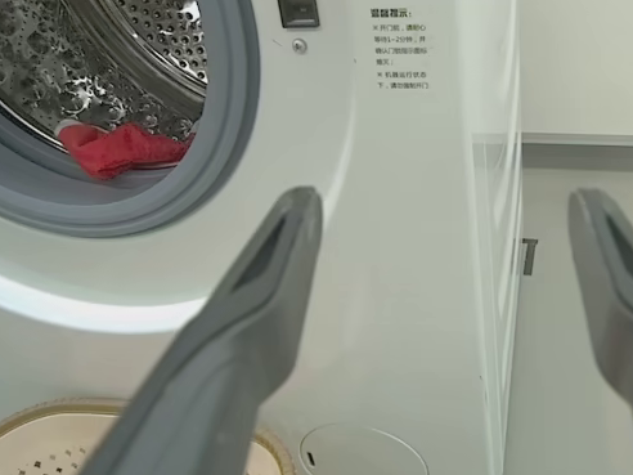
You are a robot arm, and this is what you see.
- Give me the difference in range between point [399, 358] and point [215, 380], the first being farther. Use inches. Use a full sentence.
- Seen from the camera, point [399, 358] lies further off than point [215, 380] by about 14.2 inches.
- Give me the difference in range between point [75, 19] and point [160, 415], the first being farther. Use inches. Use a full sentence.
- Seen from the camera, point [75, 19] lies further off than point [160, 415] by about 24.4 inches.
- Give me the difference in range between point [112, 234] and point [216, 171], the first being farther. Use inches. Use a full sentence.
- Seen from the camera, point [112, 234] lies further off than point [216, 171] by about 2.4 inches.
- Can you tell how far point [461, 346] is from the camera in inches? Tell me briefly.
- The camera's distance to point [461, 346] comes out to 16.3 inches.
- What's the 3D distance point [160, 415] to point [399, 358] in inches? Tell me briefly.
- The estimated distance from point [399, 358] to point [160, 415] is 14.8 inches.
